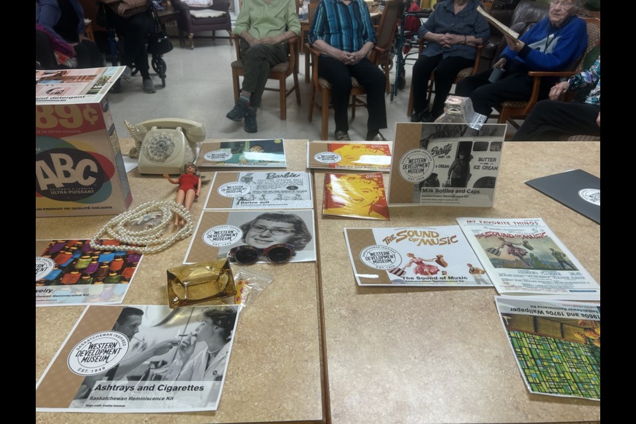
- What would a ruler say the amber glass ashtray near [199, 283] is, lengthwise?
- 10.5cm.
- Is the pearl necklace near [148, 234] farther from the camera than the laminated display card near [140, 360], or is it the other way around?
- The pearl necklace.
- What would the laminated display card near [140, 360] measure tip to tip?
- 27.4cm.
